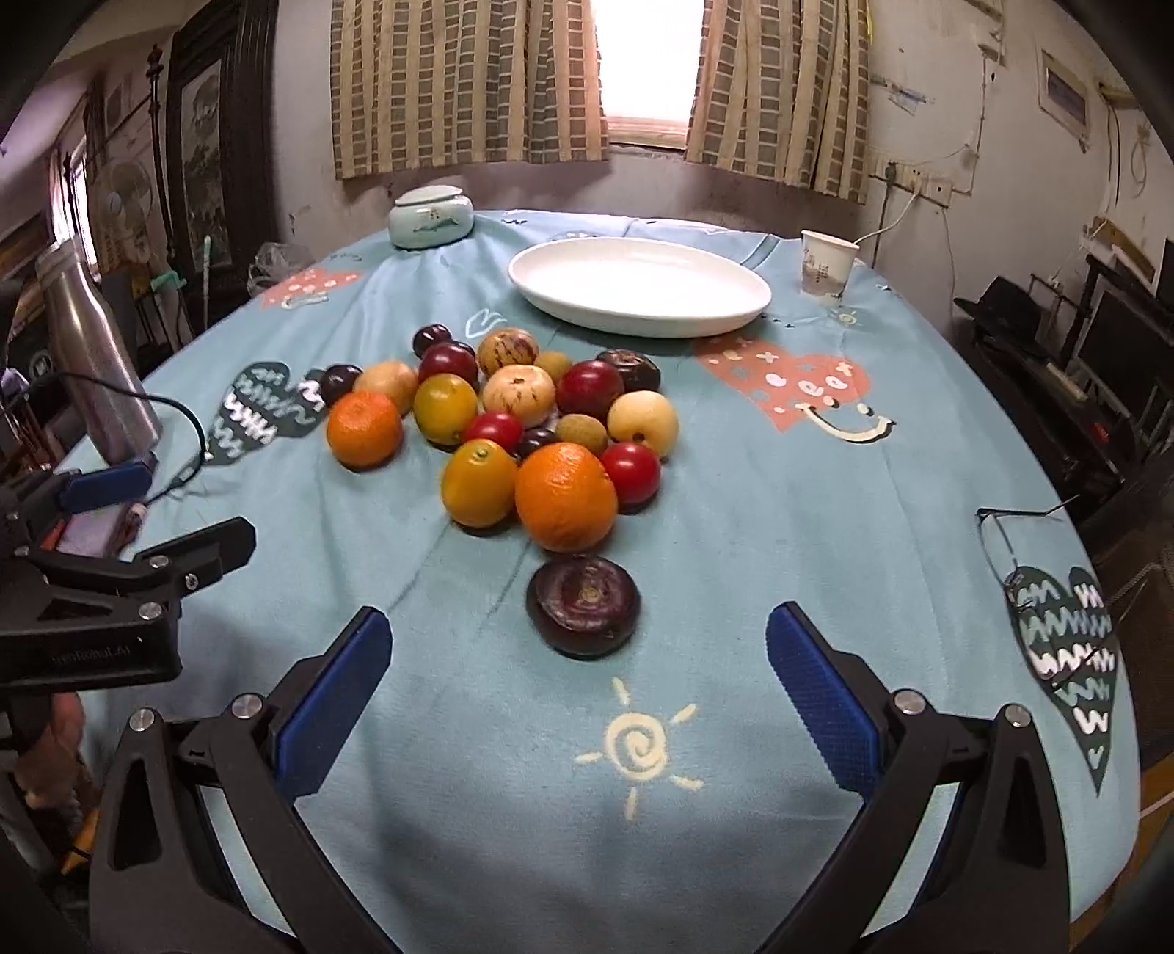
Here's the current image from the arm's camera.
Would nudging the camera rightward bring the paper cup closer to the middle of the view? yes
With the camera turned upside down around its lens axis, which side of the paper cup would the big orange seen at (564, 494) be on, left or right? right
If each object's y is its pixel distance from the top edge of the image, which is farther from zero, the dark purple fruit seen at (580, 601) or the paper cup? the dark purple fruit
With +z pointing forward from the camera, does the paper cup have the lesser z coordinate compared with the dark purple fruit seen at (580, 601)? no
